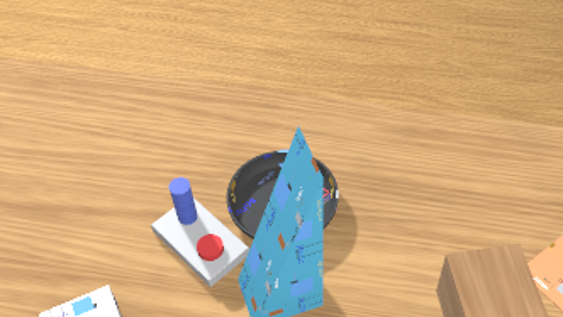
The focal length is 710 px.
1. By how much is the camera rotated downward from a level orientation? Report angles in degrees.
52 deg.
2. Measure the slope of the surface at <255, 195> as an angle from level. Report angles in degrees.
0 deg.
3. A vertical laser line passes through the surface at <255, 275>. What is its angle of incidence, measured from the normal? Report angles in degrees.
71 deg.
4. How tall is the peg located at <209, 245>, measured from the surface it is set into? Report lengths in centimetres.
0.6 cm.
